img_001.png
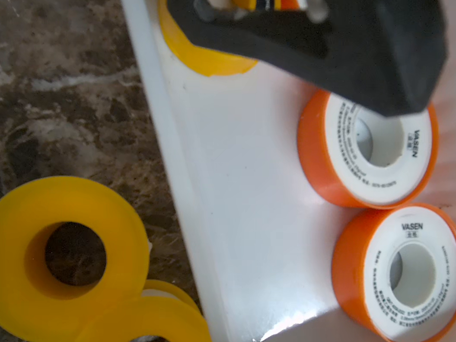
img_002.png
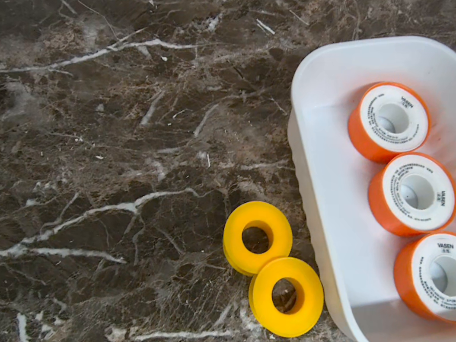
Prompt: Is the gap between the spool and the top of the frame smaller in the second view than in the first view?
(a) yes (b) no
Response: a

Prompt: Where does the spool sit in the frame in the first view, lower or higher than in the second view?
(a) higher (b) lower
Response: b

